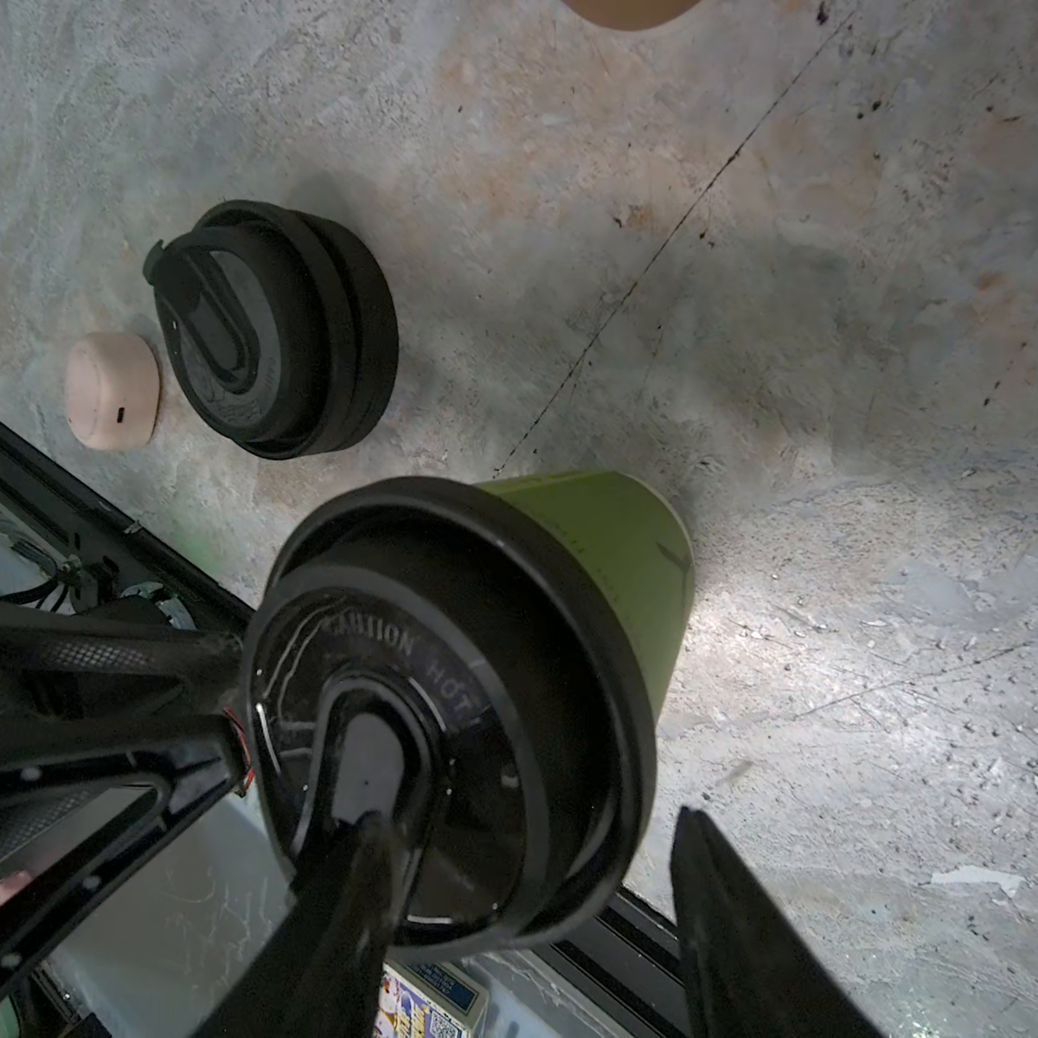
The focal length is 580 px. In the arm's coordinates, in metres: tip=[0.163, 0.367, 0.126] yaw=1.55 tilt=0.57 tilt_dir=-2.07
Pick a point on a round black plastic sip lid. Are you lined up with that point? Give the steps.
Round black plastic sip lid: at (428, 596)
Where the gripper would land: (523, 844)
Offset right in the image ≈ -0.015 m
Offset up in the image ≈ 0.039 m
Image right, in the arm's axes = (cos(yaw), sin(yaw)) = (cos(1.55), sin(1.55)) = (0.021, 1.000)
Image up, in the arm's axes = (-sin(yaw), cos(yaw)) = (-1.000, 0.021)
Move = offset right * image right + offset up * image up = -0.015 * (0.021, 1.000) + 0.039 * (-1.000, 0.021) = (-0.039, -0.014) m
Target = tip + move = (0.163, 0.367) + (-0.039, -0.014) = (0.124, 0.353) m
Length of the move = sqrt((-0.039)^2 + (-0.014)^2) = 0.041 m
Lined up (within 0.02 m)? 0.041 >= 0.02, so no
